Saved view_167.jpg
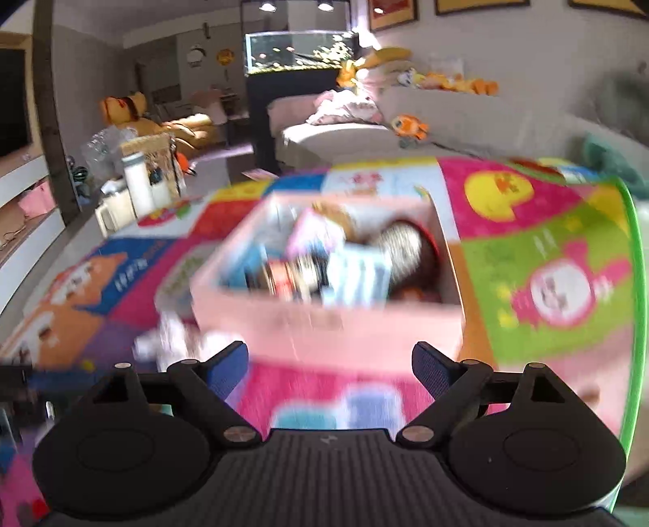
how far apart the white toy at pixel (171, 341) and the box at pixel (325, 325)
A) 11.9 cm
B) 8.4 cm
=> A
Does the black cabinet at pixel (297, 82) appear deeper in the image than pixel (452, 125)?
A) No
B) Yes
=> B
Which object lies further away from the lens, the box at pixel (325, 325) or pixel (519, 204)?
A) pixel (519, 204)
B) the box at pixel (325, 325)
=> A
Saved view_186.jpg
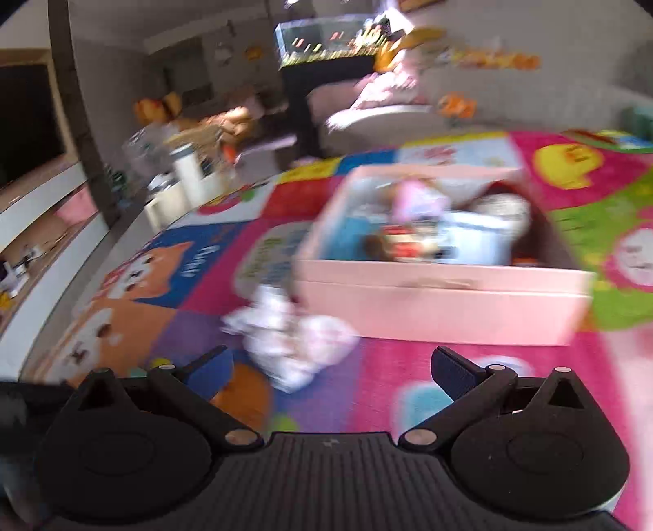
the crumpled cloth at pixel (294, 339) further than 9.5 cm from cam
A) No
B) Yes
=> B
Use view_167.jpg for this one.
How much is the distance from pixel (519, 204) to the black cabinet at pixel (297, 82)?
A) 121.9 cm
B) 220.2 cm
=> B
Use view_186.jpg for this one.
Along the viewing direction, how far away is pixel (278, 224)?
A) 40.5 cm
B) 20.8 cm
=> A
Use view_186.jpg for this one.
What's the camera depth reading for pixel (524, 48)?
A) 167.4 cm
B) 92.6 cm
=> B
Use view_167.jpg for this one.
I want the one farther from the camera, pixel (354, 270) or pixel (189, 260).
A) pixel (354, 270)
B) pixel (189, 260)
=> B
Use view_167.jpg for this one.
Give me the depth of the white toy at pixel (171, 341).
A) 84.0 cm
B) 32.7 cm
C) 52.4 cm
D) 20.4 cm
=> D
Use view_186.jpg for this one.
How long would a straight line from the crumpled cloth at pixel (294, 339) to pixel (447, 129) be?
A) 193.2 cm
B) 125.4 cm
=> B
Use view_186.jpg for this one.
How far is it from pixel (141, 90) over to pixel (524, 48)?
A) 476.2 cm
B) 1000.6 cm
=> A
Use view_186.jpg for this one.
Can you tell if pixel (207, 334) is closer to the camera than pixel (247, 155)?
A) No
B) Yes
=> B
